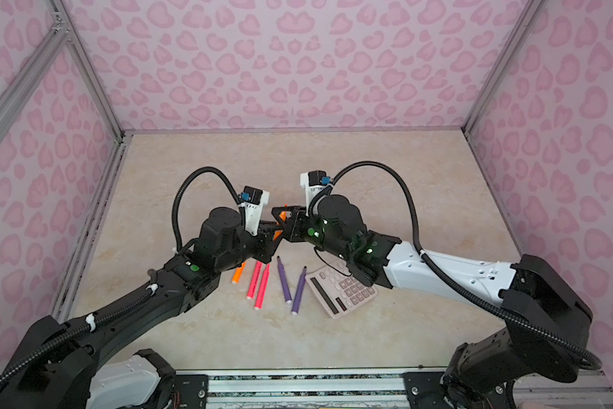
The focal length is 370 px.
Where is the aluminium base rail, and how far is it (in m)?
(424, 389), 0.754 m
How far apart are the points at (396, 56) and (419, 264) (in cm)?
69.8
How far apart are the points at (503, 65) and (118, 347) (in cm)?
115.4
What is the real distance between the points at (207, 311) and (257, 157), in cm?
48.8
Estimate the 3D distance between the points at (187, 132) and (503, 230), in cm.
99.5
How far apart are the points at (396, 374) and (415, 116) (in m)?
0.779
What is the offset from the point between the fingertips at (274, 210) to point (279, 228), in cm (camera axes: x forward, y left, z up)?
-3.5, -0.9, -3.3
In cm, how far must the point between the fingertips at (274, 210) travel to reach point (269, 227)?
7.7
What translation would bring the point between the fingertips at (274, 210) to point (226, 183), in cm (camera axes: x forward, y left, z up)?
-11.5, 9.1, 6.5
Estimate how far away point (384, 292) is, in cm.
88.2
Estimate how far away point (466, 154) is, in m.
1.178
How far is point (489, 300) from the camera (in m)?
0.473
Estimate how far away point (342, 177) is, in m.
0.729
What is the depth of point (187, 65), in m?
1.077
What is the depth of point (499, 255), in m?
0.953
